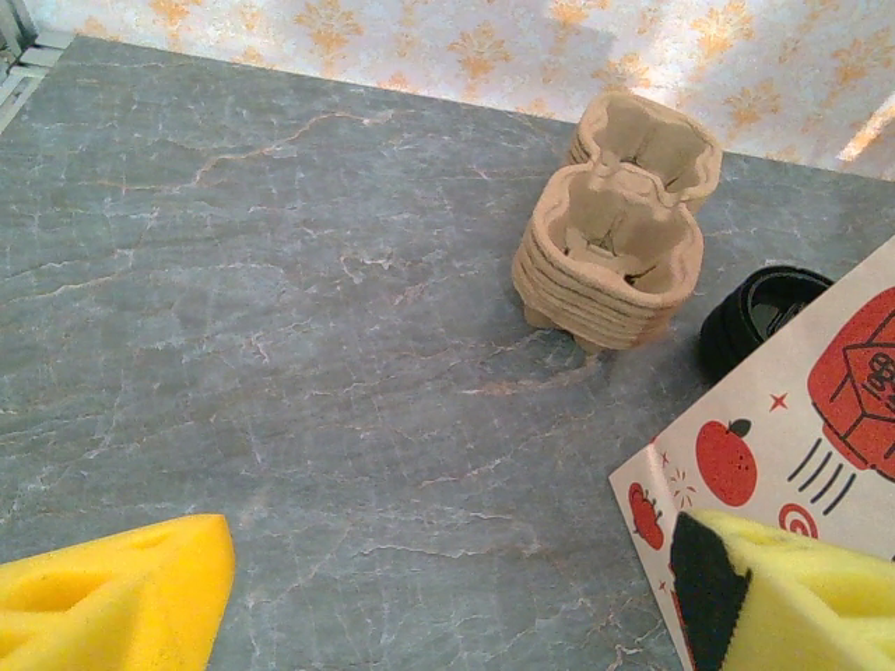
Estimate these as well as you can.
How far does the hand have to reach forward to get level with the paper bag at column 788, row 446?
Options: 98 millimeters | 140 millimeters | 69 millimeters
98 millimeters
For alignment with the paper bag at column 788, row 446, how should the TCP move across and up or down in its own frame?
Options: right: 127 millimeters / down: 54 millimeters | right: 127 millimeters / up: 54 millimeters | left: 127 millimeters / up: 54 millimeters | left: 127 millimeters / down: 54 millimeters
right: 127 millimeters / down: 54 millimeters
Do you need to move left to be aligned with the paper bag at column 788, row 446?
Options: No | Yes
No
